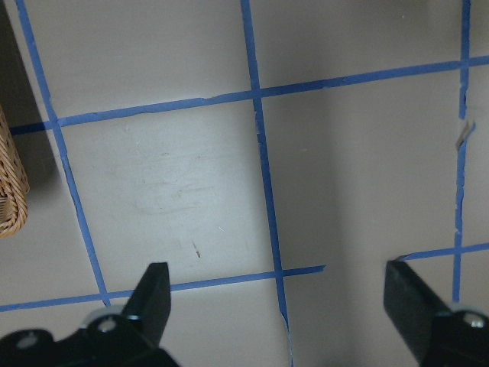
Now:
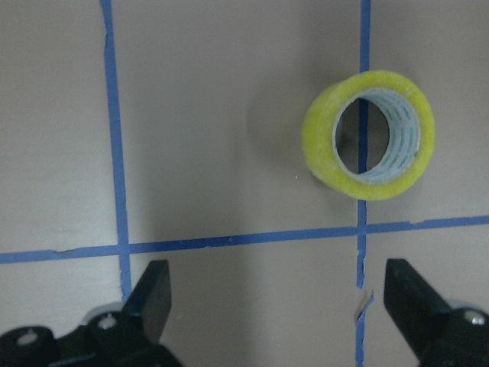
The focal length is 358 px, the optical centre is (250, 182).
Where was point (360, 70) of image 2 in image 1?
out of view
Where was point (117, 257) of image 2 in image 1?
[252, 101]
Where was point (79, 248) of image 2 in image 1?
[221, 95]
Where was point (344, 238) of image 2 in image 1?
[448, 72]
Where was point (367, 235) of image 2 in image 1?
[470, 68]
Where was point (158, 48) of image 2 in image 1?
out of view
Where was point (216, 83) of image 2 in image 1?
out of view
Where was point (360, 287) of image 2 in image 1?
[462, 117]
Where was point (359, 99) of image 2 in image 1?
out of view
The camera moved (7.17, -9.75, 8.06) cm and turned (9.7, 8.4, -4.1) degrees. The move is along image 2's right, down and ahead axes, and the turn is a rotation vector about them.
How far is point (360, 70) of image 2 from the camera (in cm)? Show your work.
Match in image 1: out of view, so can't triangulate
Depth ≈ 35.4 cm
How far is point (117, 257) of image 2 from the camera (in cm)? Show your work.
Match in image 1: (252, 101)
Lens distortion: small
Corrected for the turn = (252, 101) rotated by (-9.7, -8.4, 4.1) degrees = (203, 161)
Parallax in y = 161 - 257 = -96 px
Pixels from centre = 161 - 182 = -21 px
Depth = (focal length * move down - pixels from centre * move ahead) / parallax = (358 * (-9.75) - (-21) * 8.06) / (-96) = (-3490.5 - (-169.26)) / (-96) = -3321.24 / (-96) = 34.6 cm
